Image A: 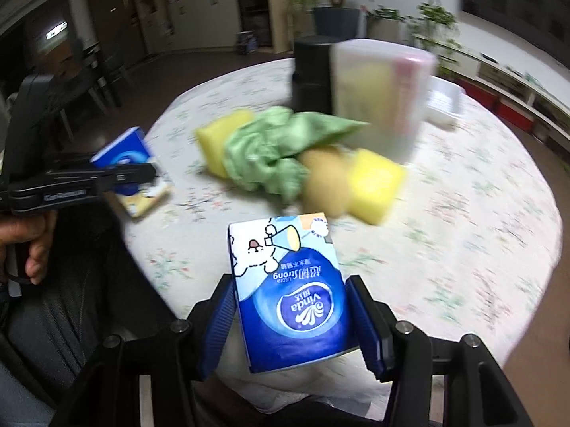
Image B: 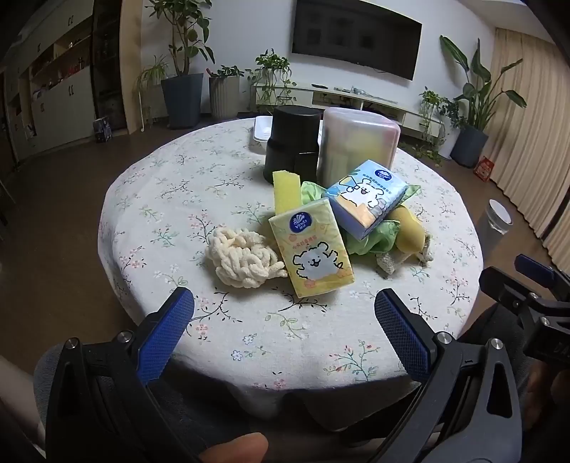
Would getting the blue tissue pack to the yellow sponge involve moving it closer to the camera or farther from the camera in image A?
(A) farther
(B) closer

A

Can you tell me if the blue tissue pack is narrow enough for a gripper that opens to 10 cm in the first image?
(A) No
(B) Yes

B

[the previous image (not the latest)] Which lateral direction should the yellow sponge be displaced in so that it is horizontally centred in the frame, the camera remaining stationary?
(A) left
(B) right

A

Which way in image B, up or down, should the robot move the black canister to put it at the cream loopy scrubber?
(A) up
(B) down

B

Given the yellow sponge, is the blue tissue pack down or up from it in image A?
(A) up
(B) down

B

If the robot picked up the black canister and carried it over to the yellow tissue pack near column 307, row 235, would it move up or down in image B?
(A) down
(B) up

A

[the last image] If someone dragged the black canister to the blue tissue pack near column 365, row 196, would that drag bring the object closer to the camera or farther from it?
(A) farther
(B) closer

B

